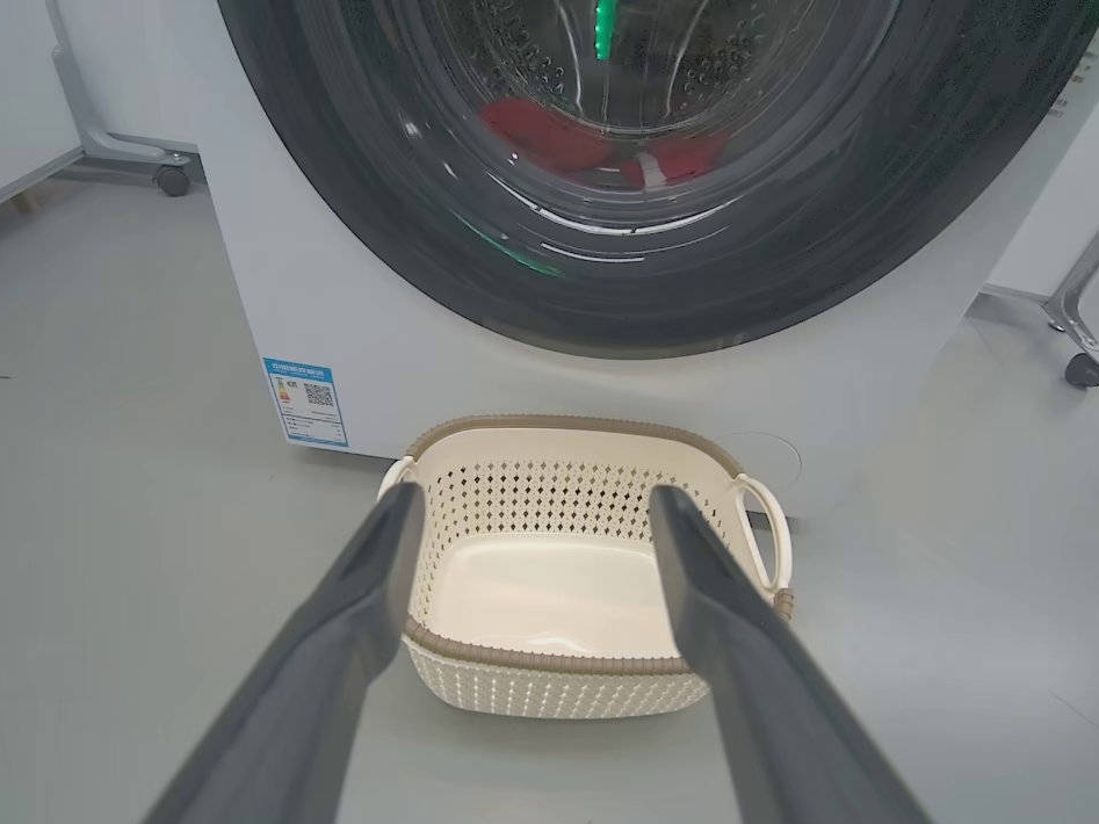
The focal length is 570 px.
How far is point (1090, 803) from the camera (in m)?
0.462
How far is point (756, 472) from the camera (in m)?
0.577
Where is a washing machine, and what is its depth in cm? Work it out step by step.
Position in the image: (642, 210)
Endpoints: (230, 258), (998, 258)
Apparent span = 998 - 230 = 768 px
Real span: about 59.5 cm
Distance from the camera = focal length * real span / apparent span = 570 * 59.5 / 768 = 44.2 cm
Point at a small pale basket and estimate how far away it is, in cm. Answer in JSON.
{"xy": [523, 619], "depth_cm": 53.4}
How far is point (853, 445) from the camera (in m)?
0.536
